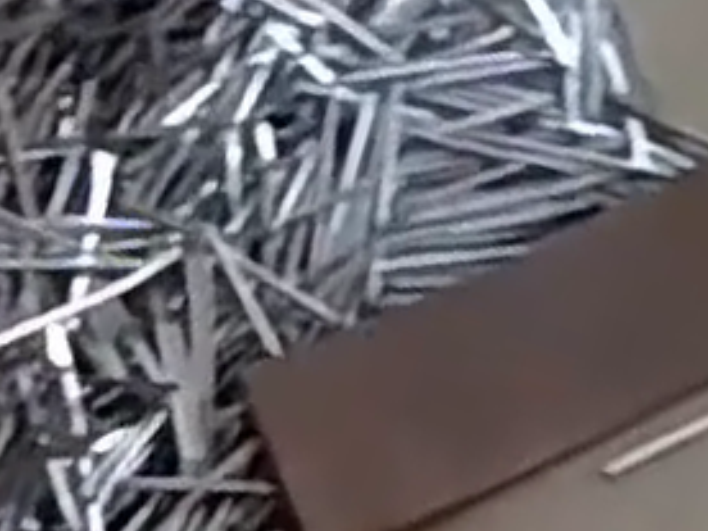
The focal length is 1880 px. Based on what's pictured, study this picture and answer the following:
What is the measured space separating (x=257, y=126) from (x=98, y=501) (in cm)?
17.6

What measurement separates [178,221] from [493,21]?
0.598ft

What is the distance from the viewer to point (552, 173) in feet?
2.58

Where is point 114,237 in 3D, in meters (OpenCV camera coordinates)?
(-0.095, -0.011, 0.743)

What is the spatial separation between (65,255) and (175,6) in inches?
5.10

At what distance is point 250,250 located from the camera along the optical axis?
29.33 inches

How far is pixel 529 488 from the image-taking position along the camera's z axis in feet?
2.34

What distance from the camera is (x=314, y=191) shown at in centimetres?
76.4

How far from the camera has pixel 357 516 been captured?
686 mm

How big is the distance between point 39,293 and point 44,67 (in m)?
0.10

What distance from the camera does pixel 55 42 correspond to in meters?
0.77

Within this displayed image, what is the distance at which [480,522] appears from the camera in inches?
27.92

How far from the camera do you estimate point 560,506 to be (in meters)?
0.71

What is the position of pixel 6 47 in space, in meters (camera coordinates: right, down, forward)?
(-0.142, -0.089, 0.765)

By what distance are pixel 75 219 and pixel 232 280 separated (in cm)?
6.7

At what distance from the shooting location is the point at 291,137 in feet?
2.54

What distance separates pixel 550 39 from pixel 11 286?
0.27 meters

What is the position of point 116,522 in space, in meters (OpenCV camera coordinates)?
(-0.088, 0.095, 0.687)
